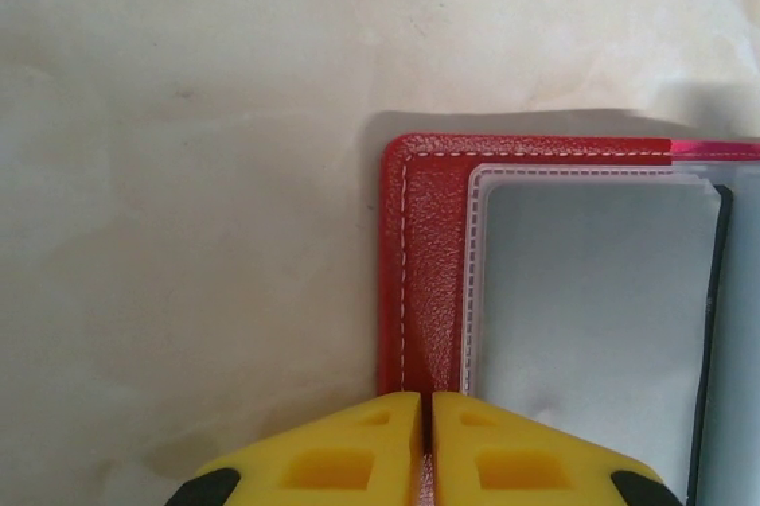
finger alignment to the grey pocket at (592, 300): Right 3cm and up 1cm.
